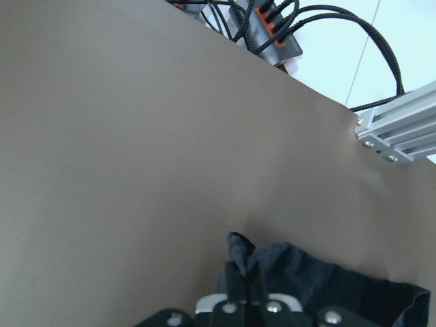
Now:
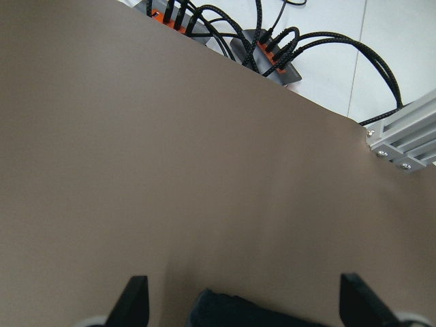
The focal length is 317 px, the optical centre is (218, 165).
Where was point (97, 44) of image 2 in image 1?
out of view
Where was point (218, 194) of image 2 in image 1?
[277, 130]
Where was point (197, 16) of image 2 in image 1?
out of view
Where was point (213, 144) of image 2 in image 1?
[274, 81]
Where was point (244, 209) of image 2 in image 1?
[301, 146]
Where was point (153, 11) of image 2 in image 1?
out of view
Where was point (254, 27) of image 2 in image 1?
out of view
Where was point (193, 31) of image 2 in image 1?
out of view
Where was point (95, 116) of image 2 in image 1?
[164, 47]
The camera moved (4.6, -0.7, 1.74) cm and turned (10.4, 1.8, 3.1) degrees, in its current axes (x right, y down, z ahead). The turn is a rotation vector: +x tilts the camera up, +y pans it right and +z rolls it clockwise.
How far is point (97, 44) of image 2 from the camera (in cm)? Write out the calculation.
Match in image 1: out of view, so can't triangulate
Depth ≈ 29.8 cm
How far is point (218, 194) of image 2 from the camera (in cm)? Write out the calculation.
Match in image 1: (277, 130)
Lens distortion: small
Corrected for the turn = (277, 130) rotated by (-10.4, -1.8, -3.1) degrees = (266, 185)
Disparity in x = 266 - 218 = 48 px
Pixels from centre = 266 - 218 = 48 px
Depth = (focal length · move right - pixels from centre · move ahead) / disparity = (317 · 4.6 - 48 · 1.74) / 48 = (1458.2 - 83.52) / 48 = 1374.68 / 48 = 28.6 cm
